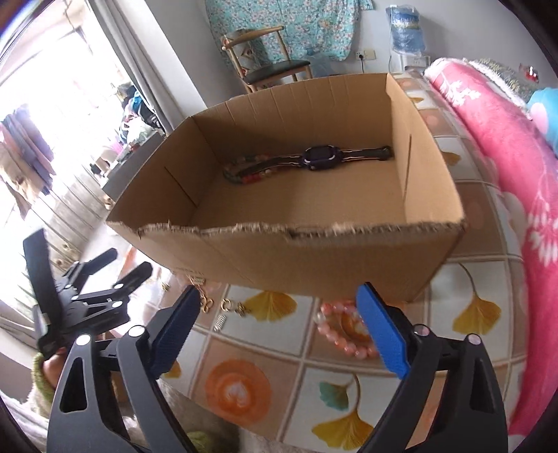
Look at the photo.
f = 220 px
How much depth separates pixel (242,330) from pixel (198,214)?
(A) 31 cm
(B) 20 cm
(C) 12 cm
C
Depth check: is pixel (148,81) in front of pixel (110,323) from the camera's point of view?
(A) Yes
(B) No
B
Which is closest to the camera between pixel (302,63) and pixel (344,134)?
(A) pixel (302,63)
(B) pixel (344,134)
B
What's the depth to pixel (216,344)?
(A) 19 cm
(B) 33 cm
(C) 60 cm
A
